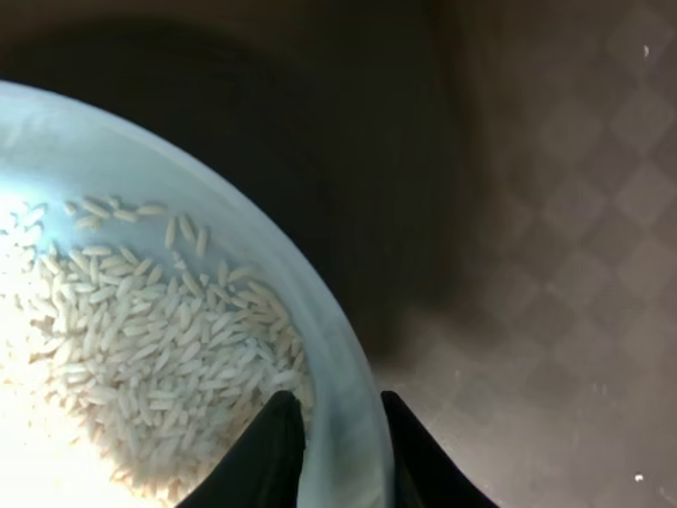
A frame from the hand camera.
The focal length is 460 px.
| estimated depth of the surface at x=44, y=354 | 95 mm. |
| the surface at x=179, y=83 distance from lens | 100 mm. |
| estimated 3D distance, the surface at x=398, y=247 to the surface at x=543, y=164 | 39 mm. |
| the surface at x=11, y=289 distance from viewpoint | 93 mm. |
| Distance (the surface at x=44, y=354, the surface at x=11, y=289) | 15 mm. |
